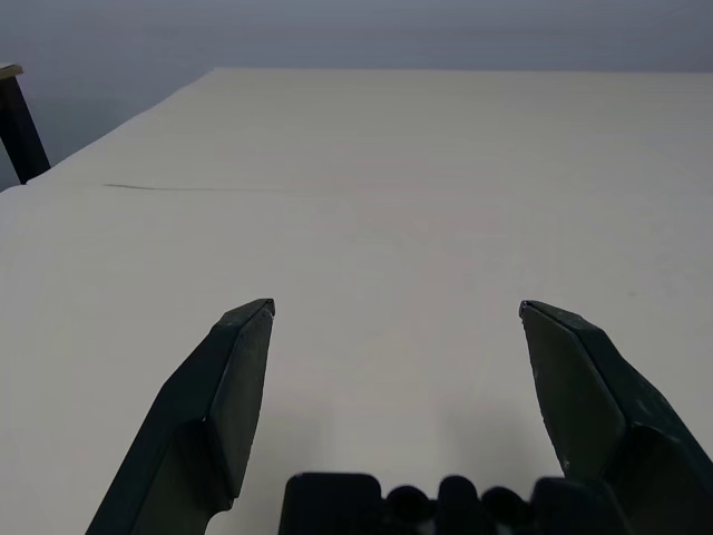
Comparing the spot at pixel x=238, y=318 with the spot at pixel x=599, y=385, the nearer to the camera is the spot at pixel x=599, y=385.
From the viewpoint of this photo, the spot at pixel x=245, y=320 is 103 millimeters away.
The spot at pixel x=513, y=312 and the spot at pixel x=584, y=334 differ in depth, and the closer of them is the spot at pixel x=584, y=334.
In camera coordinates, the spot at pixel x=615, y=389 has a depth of 80 millimeters.
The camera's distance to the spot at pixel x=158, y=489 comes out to 65 millimeters.
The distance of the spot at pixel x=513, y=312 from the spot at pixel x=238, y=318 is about 177 millimeters.
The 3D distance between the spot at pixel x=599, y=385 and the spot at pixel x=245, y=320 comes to 75 millimeters.
